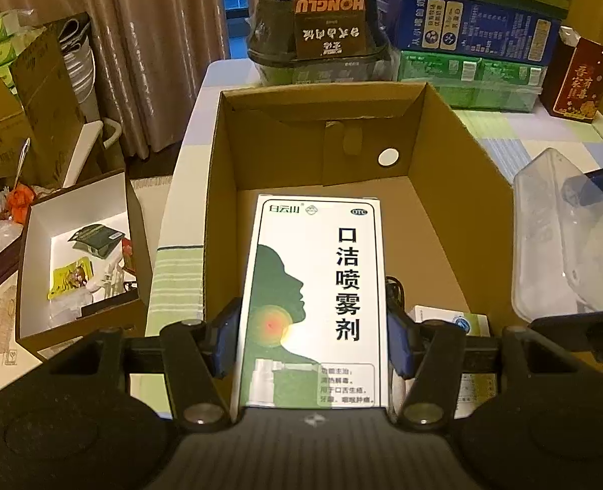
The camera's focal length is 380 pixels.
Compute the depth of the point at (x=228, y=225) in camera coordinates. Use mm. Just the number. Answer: 331
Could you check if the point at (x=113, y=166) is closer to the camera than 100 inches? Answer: Yes.
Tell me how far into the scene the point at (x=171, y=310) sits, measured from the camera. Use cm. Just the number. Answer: 33.9
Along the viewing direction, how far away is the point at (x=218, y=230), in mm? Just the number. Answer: 269
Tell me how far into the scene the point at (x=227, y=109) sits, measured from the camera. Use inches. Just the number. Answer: 13.6
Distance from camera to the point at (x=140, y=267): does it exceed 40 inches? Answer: No.
